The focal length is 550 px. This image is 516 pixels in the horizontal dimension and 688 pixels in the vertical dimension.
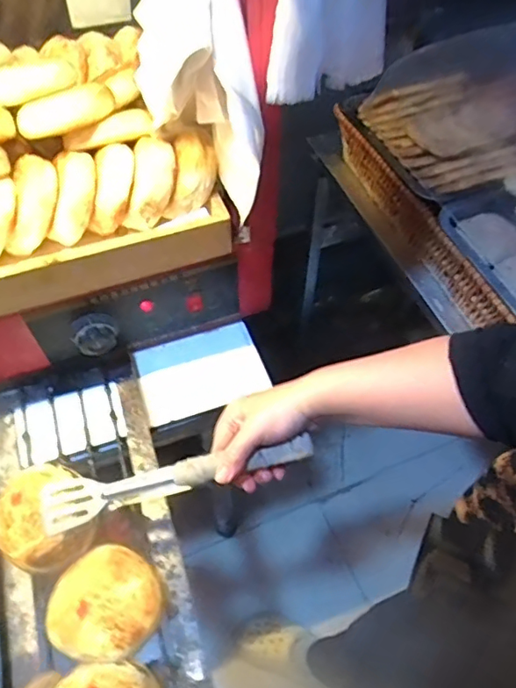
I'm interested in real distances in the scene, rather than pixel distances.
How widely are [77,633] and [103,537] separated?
8.7cm

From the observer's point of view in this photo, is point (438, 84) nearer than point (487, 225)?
No

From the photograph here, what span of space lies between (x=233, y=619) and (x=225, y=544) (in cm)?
16.8

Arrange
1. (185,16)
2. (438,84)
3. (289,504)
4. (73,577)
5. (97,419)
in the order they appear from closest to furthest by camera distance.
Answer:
(185,16) → (73,577) → (97,419) → (438,84) → (289,504)

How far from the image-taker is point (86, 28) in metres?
0.746

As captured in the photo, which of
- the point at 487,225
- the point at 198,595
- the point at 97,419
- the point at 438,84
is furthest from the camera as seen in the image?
the point at 198,595

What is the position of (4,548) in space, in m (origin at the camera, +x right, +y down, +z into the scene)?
(-0.240, 0.194, 0.519)

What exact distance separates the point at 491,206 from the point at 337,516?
3.042ft

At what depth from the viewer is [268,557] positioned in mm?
1367

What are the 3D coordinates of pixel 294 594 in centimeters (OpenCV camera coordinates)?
(9.0, 61.8, 134.8)

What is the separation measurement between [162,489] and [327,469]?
995 millimetres

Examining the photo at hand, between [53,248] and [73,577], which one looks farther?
[53,248]

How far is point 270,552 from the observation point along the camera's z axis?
1376mm

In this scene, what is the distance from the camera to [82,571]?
1.664ft

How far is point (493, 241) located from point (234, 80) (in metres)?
0.489

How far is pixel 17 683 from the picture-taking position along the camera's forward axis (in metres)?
0.485

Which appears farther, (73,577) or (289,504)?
(289,504)

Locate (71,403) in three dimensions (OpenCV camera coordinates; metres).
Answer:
(-0.225, 0.071, 0.660)

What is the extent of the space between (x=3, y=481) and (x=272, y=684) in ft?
2.837

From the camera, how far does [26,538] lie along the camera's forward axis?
51.4 cm

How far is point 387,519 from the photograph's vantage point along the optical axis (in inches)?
56.47

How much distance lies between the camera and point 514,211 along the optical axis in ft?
2.547

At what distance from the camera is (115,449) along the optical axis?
0.631m
